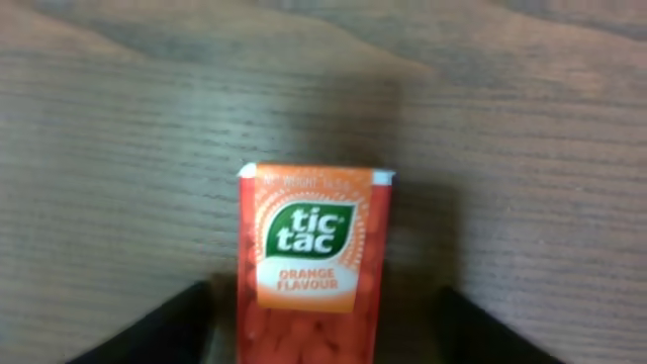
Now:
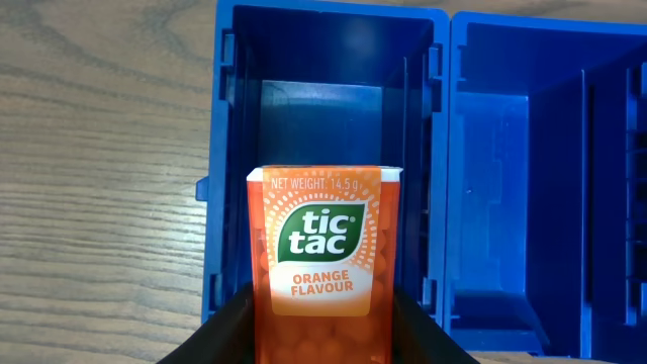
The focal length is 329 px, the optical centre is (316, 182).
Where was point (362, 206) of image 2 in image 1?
moved
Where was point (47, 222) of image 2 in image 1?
out of view
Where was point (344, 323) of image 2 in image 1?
moved
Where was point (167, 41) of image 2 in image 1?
out of view
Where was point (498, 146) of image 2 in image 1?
out of view
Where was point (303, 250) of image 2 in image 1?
moved
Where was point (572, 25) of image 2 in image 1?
out of view
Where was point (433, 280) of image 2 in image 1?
out of view
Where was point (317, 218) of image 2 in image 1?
moved
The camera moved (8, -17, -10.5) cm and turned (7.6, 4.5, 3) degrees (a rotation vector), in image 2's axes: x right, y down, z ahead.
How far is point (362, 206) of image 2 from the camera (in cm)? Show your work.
In image 1: it moved, so can't triangulate
Depth by eye ≈ 7.8 cm
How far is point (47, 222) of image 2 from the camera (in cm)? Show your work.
In image 1: out of view, so can't triangulate
Depth by eye ≈ 20.0 cm
